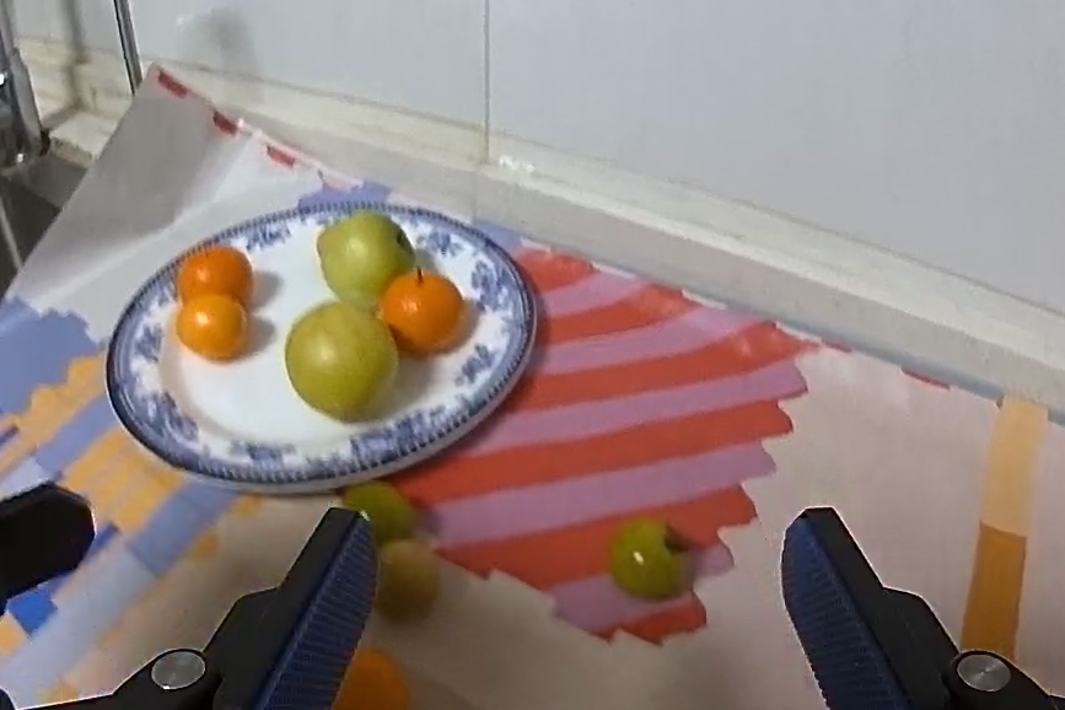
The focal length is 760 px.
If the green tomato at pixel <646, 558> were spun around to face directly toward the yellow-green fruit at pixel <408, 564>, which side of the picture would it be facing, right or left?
Left.
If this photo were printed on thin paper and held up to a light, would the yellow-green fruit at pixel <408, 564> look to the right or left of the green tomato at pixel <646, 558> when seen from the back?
Right.
